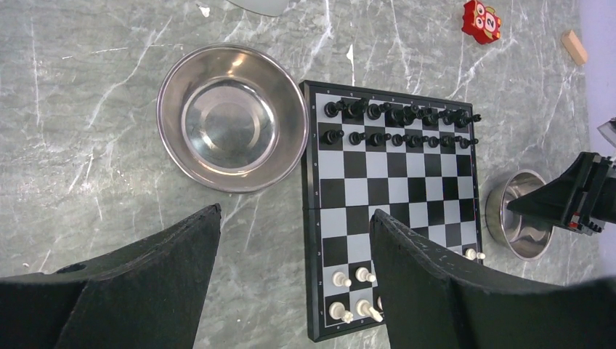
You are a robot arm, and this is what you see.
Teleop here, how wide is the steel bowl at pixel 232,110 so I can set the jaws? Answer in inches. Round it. Roughly 5in.
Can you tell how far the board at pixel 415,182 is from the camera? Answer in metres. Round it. Roughly 0.41m.
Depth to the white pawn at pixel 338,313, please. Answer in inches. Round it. Roughly 13in.
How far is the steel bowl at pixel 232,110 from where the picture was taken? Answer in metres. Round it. Roughly 0.32m.
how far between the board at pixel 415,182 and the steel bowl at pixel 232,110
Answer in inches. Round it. Roughly 10in.
